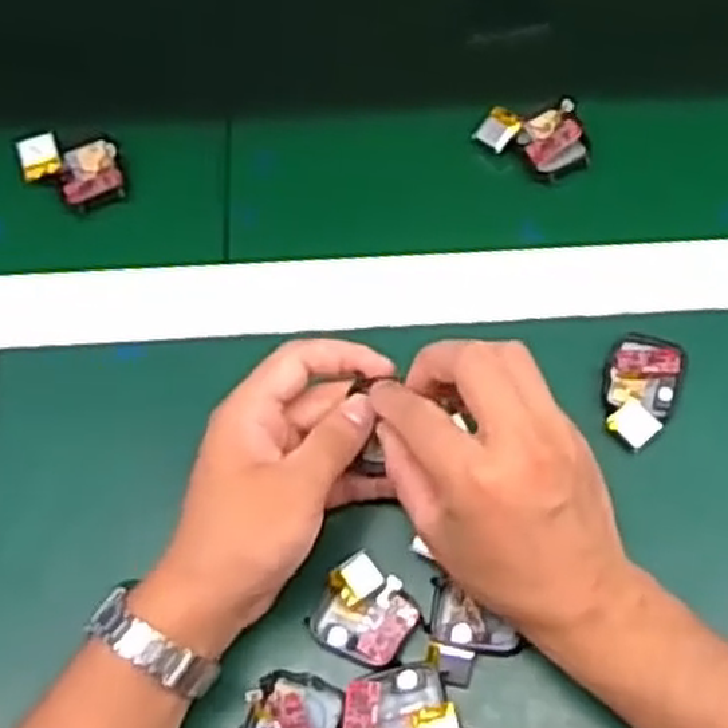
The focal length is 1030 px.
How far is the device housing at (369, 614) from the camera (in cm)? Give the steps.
Opposite edges: (391, 575), (339, 655)
Physical size ≈ 4.4 cm
Size in the image = √((391 − 339)² + (655 − 575)²) = 95 px
Depth = focal length × physical size ÷ size in the image = 1030 × 4.4 ÷ 95 = 47.7 cm
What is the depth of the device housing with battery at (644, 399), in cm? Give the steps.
Opposite edges: (636, 333), (636, 452)
Physical size ≈ 6.0 cm
Size in the image = 452 − 333 = 119 px
Depth = focal length × physical size ÷ size in the image = 1030 × 6.0 ÷ 119 = 51.9 cm
